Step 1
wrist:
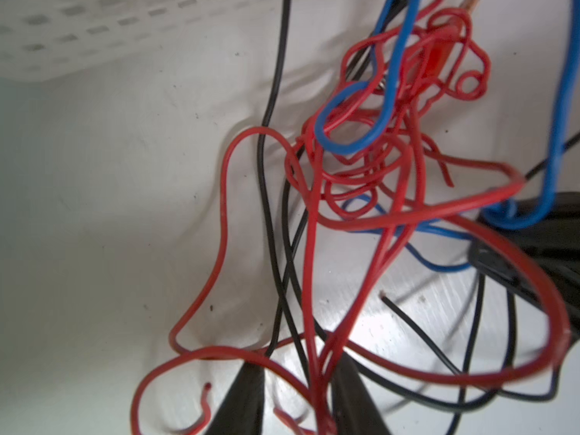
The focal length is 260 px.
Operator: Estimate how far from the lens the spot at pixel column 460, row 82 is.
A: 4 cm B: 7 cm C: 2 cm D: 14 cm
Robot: D
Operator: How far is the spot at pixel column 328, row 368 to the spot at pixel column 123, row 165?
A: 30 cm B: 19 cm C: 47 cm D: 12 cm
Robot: D
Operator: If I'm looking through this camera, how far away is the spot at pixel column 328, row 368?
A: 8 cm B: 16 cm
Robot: A
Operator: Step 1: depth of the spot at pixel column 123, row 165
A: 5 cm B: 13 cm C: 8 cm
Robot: B
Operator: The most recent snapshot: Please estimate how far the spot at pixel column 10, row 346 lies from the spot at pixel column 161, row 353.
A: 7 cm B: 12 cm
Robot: A
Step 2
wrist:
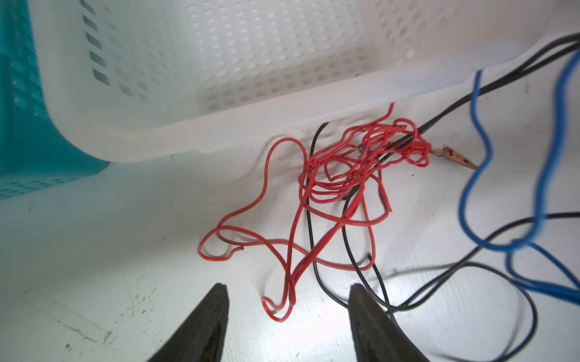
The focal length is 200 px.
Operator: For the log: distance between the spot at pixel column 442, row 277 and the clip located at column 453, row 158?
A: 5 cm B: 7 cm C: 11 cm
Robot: C
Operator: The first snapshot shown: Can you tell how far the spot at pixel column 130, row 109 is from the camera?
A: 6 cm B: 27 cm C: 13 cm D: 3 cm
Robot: C
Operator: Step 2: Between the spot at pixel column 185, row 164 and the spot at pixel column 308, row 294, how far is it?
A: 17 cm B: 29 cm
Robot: A
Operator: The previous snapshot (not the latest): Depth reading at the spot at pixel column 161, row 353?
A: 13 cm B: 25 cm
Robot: A
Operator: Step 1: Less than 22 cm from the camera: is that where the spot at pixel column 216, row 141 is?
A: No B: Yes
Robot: B
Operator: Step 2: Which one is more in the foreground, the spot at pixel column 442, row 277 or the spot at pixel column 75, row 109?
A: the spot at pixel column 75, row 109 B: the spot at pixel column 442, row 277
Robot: A
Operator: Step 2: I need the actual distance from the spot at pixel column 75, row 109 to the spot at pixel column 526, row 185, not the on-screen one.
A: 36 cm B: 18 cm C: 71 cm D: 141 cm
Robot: A
